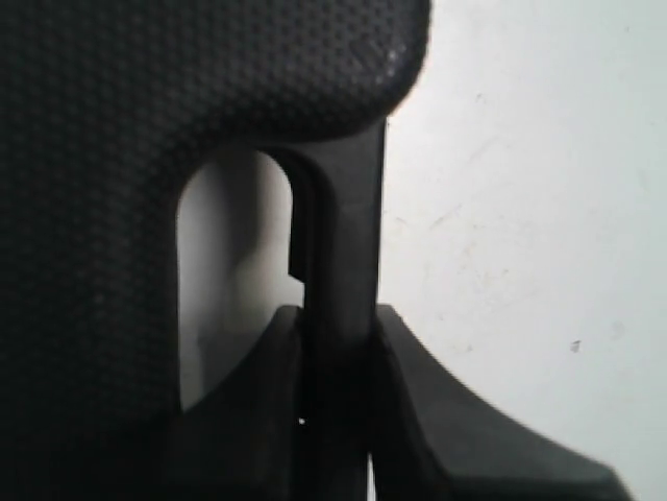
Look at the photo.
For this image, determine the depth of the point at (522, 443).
About 65 millimeters from the camera.
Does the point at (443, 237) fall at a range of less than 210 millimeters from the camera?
yes
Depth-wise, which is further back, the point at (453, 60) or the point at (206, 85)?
The point at (453, 60), by depth.
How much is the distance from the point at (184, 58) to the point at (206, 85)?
Looks like 4 millimeters.
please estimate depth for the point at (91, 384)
About 69 millimeters from the camera.
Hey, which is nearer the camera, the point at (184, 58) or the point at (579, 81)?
The point at (184, 58) is closest.
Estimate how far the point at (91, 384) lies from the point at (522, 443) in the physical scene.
Just about 56 millimeters.
